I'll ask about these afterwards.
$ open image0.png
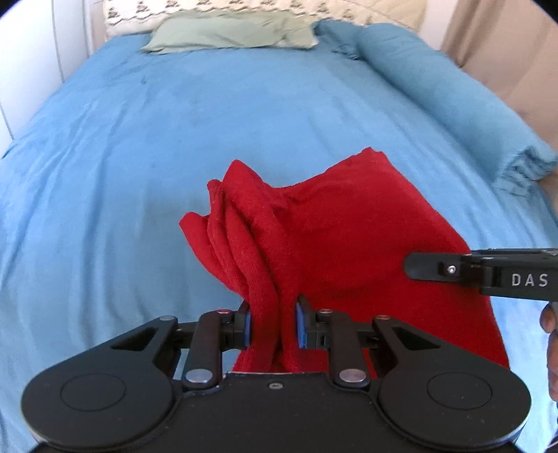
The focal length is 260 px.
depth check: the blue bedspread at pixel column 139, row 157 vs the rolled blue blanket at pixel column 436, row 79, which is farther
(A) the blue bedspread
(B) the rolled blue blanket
(B)
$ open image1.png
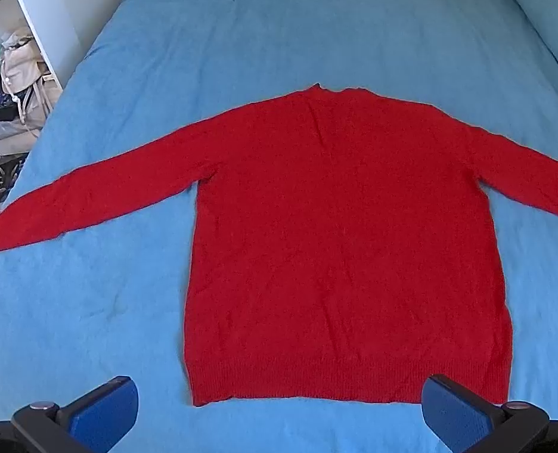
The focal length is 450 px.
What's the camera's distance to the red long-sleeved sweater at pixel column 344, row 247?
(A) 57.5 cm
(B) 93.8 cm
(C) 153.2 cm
(A)
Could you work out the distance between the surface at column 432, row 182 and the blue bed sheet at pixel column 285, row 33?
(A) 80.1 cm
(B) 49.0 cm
(B)
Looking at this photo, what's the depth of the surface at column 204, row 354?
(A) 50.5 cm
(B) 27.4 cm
(A)
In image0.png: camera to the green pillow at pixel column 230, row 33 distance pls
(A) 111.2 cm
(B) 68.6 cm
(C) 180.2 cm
(B)
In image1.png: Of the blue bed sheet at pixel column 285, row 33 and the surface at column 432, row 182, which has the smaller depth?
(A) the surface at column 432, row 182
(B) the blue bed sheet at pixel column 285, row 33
(A)
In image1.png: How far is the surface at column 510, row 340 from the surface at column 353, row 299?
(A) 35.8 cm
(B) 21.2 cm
(B)
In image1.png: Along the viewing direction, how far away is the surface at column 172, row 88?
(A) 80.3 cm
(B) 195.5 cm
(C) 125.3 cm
(A)
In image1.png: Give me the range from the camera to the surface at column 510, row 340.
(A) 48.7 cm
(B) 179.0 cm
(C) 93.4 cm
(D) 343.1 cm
(A)
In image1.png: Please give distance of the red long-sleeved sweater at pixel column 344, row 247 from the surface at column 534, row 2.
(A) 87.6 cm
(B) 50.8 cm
(A)
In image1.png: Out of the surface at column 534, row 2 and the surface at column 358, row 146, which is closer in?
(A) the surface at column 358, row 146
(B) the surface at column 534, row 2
(A)
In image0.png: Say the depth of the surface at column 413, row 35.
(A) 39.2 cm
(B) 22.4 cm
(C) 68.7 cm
(C)
